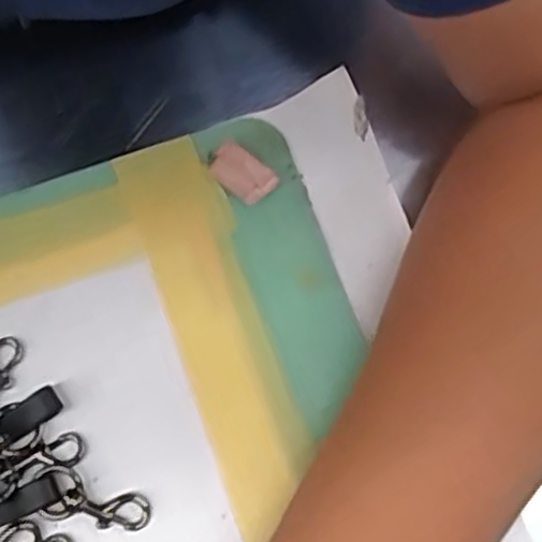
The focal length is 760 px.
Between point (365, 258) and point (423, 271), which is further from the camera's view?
point (365, 258)

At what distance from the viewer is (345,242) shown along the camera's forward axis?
0.370m

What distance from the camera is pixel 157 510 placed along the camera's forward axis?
1.082 feet

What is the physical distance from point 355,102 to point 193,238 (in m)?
0.099

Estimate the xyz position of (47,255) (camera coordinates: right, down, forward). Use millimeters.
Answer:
(-105, -7, 353)

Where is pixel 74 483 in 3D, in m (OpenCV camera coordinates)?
(-0.084, 0.091, 0.327)

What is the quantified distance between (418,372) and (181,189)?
13.8cm

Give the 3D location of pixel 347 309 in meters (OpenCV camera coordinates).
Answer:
(0.035, 0.017, 0.349)

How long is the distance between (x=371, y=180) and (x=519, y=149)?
0.250ft

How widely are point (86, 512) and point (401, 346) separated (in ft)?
0.495

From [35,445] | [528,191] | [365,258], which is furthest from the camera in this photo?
[365,258]

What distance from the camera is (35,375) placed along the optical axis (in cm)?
34.4

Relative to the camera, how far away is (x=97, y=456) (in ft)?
1.103

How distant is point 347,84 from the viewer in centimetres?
35.5

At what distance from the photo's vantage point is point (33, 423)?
0.329m

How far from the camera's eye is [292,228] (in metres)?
0.356

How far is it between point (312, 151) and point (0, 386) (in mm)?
182

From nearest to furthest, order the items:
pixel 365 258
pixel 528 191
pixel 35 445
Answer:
pixel 528 191
pixel 35 445
pixel 365 258

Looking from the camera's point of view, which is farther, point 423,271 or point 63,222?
point 63,222

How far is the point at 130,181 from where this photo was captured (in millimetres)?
360

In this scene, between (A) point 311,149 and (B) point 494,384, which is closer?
(B) point 494,384

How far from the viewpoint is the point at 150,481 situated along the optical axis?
0.334 meters

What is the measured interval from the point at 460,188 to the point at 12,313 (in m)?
0.209
